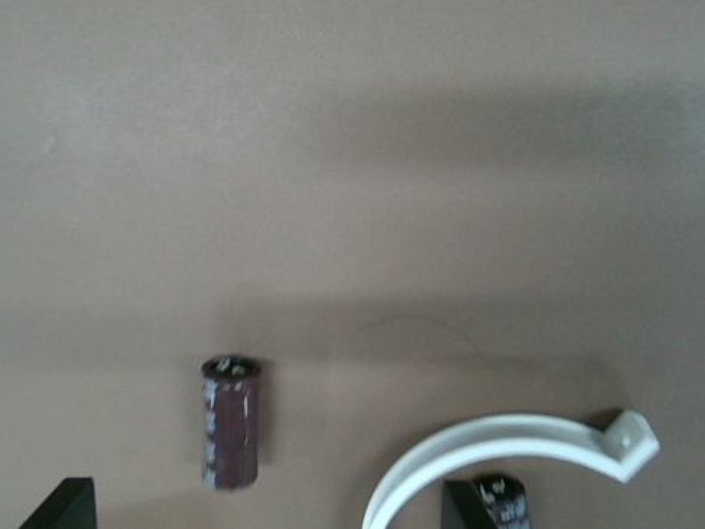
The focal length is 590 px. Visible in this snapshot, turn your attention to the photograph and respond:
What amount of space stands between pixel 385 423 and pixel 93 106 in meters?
0.211

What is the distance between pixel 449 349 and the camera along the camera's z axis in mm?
293

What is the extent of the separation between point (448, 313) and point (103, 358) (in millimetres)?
178

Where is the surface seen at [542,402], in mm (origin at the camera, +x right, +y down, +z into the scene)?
(94, 69, 299)

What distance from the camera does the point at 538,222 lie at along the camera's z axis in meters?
0.278

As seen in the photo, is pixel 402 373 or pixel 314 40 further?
pixel 402 373

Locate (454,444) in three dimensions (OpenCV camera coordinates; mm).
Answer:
(49, 88, 287)

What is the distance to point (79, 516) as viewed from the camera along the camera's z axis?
134mm

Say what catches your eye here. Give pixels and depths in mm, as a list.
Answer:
- dark brown cylindrical electrolytic capacitor (228,422): 276 mm
- white curved plastic clip (478,444): 279 mm

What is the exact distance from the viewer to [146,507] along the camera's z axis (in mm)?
317

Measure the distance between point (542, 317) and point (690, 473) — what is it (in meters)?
0.115

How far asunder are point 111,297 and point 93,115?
89mm

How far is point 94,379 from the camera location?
300 millimetres

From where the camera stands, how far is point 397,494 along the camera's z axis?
11.26 inches

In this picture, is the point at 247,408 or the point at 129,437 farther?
the point at 129,437

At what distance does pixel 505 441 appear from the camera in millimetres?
278

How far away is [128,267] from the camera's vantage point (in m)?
0.285

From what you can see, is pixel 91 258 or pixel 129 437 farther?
pixel 129 437
